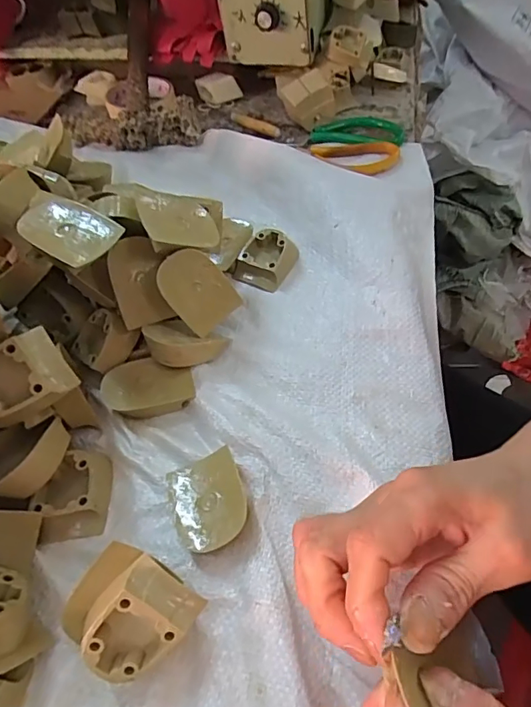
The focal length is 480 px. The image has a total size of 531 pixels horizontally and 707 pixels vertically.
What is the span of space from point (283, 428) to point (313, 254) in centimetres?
17.2

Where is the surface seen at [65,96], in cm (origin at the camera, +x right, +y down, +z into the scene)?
(-25.7, -33.7, 68.8)

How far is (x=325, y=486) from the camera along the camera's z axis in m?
0.29

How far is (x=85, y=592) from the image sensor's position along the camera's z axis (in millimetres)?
244

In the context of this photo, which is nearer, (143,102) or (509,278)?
(143,102)

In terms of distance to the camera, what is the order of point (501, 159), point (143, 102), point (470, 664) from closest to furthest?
point (470, 664)
point (143, 102)
point (501, 159)

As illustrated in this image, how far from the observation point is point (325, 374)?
340 mm

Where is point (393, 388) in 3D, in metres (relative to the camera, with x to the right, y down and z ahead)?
(0.091, 0.025, 0.327)

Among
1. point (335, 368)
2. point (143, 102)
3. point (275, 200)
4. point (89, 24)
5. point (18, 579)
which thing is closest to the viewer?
point (18, 579)

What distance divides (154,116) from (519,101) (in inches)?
32.22

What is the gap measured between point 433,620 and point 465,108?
3.295 feet

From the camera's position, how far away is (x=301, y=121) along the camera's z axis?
55.5 centimetres

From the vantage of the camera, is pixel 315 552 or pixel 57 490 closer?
pixel 315 552

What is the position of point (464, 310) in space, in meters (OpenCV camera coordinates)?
(0.435, -0.093, 1.001)

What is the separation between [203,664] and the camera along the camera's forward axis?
0.789 feet

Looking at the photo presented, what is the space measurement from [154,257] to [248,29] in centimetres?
38.0

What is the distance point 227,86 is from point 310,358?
430 millimetres

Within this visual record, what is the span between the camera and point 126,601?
227 mm

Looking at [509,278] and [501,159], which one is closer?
[501,159]

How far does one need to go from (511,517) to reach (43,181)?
357 mm

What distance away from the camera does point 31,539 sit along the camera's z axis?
0.29 m

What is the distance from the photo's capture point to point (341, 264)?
0.40 meters

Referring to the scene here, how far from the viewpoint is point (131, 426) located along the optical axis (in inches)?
13.25
